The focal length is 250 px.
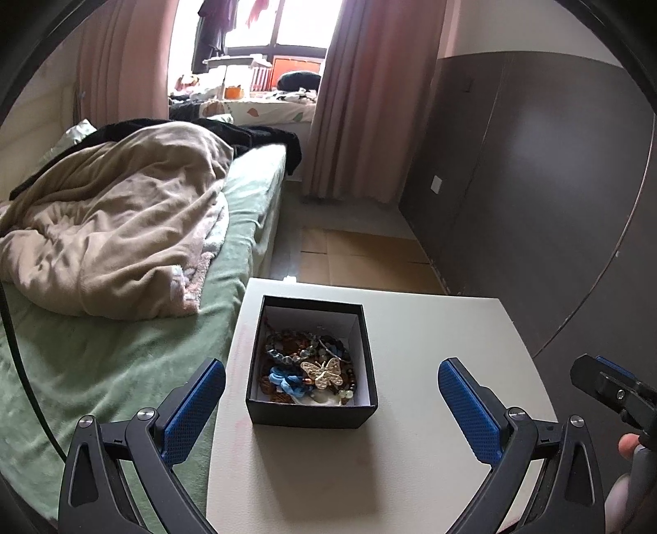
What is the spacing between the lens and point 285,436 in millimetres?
198

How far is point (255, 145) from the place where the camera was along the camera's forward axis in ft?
3.07

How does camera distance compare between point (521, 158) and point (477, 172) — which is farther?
point (477, 172)

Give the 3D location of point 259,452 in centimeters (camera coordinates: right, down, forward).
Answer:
(-6.3, 14.7, 18.2)

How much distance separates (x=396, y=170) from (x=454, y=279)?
0.82m

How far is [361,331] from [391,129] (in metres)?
1.47

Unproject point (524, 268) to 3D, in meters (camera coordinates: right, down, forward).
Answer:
(0.630, -0.054, 0.648)

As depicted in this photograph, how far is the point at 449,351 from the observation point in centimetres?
30.2

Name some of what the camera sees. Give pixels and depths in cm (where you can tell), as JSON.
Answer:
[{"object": "beige blanket", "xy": [115, 229]}, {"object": "white table", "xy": [431, 410], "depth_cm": 23.7}, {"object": "bed", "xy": [122, 328], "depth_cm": 23.5}, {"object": "dark wall", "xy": [534, 185], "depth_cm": 58.0}, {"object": "black open box", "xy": [311, 413], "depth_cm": 17.9}]

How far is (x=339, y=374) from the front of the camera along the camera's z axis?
22.7cm

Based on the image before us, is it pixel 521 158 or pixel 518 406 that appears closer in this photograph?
pixel 518 406

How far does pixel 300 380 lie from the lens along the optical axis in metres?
0.20

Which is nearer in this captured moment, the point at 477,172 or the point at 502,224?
the point at 502,224

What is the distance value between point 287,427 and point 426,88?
5.553 feet

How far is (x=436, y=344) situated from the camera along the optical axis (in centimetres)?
30.9

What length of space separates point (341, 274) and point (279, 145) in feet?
2.17

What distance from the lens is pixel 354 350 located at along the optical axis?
256 millimetres

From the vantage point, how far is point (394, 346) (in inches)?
11.77
